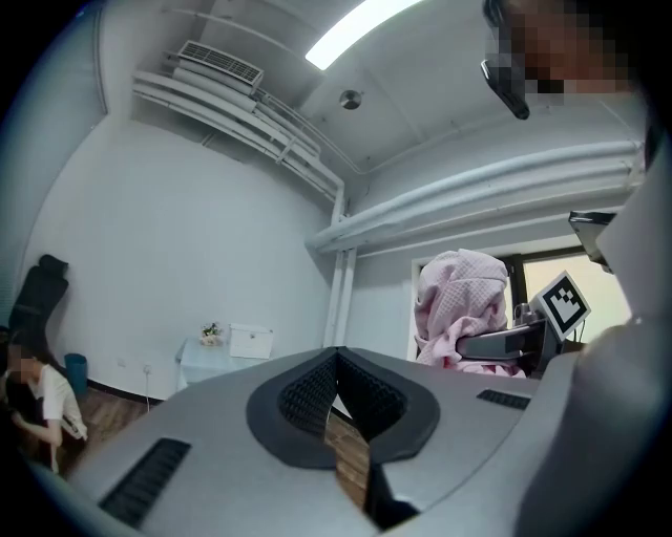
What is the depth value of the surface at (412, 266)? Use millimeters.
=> 1433
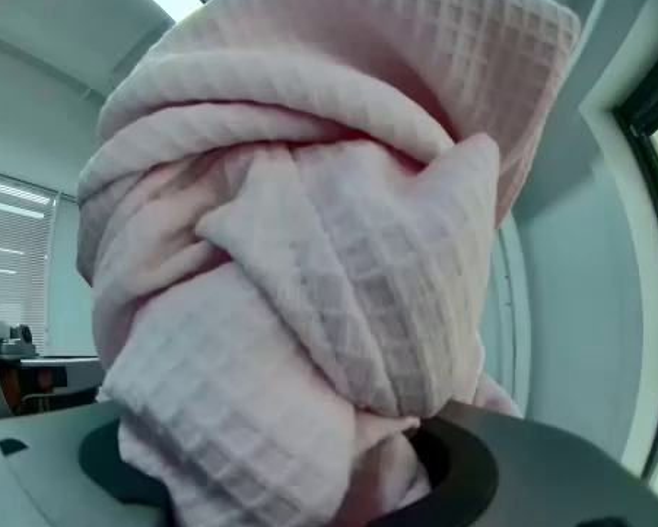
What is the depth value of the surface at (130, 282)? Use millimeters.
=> 61
